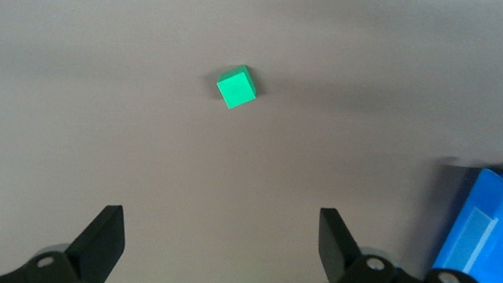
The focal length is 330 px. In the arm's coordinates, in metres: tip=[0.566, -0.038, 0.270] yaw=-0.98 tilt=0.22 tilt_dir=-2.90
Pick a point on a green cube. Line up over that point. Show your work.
Green cube: at (237, 87)
Going straight down, the gripper lands at: (248, 99)
Gap right in the picture ≈ -0.013 m
Gap up in the picture ≈ 0.013 m
Picture right, in the arm's axes = (cos(yaw), sin(yaw)) = (cos(-0.98), sin(-0.98)) = (0.557, -0.830)
Picture up, in the arm's axes = (-sin(yaw), cos(yaw)) = (0.830, 0.557)
Move = gap right × picture right + gap up × picture up = -0.013 × (0.557, -0.830) + 0.013 × (0.830, 0.557) = (0.004, 0.018) m
New position = tip + move = (0.566, -0.038) + (0.004, 0.018) = (0.570, -0.020) m
Distance to move = √(0.004² + 0.018²) = 0.018 m
Lined up before the move (within 0.02 m)? 0.018 < 0.02, so yes
